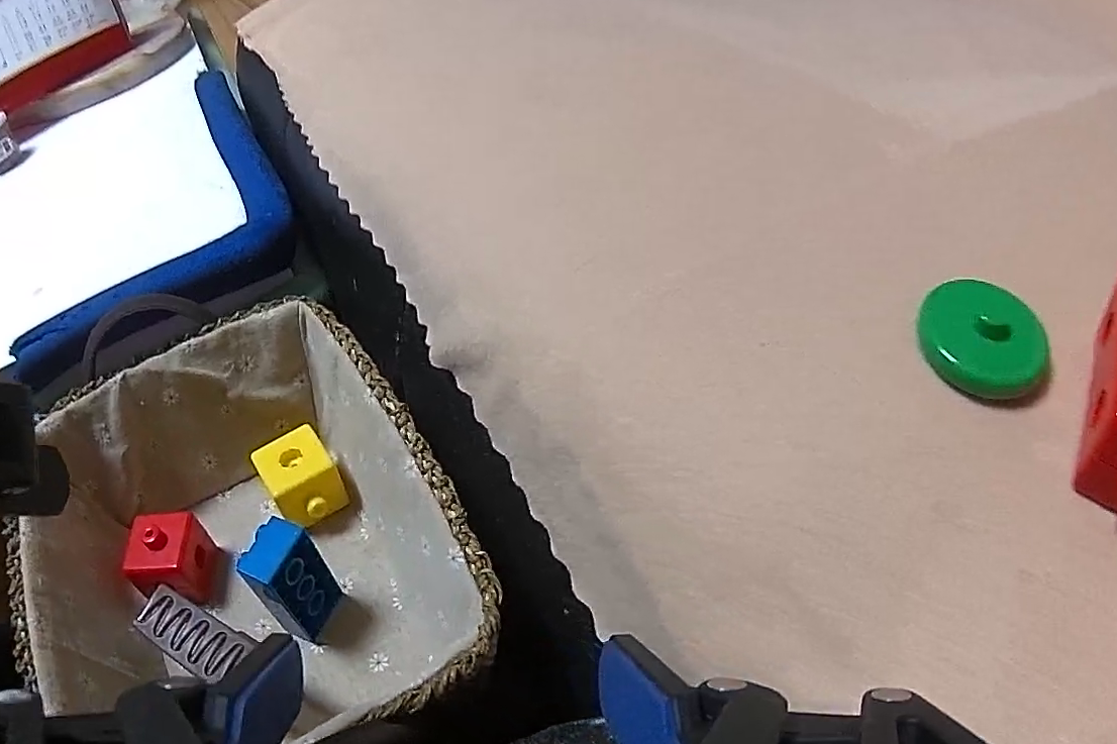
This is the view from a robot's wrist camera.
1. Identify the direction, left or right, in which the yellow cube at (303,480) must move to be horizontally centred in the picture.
right
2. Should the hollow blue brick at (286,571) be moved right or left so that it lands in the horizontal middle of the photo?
right
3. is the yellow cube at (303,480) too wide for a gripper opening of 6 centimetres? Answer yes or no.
no
